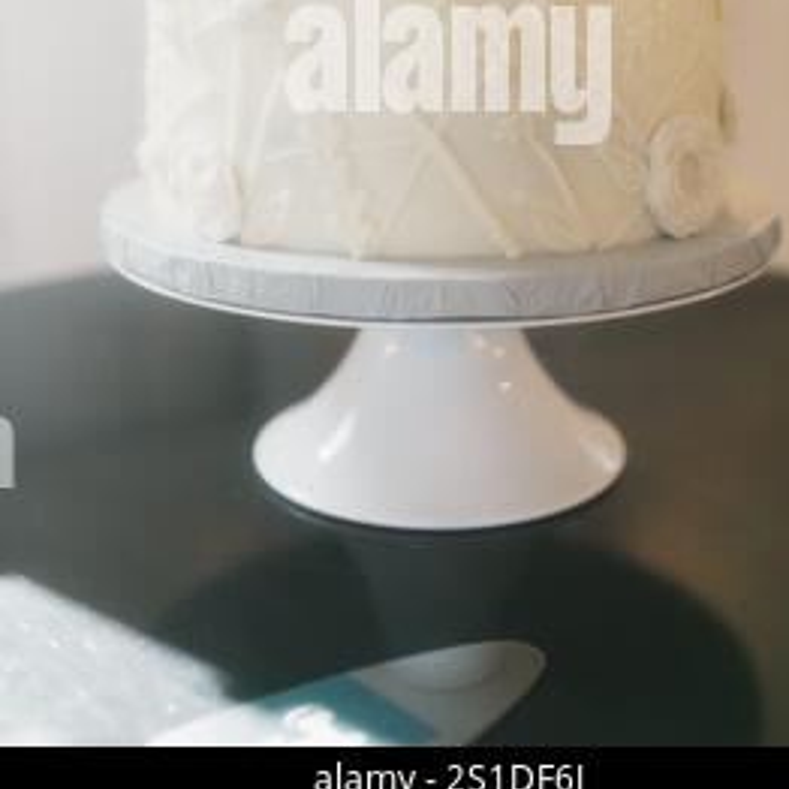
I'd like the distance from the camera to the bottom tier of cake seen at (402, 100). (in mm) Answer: approx. 721 mm
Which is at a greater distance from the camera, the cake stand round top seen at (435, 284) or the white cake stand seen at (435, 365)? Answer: the white cake stand
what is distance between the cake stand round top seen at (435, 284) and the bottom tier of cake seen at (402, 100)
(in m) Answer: approx. 0.071 m
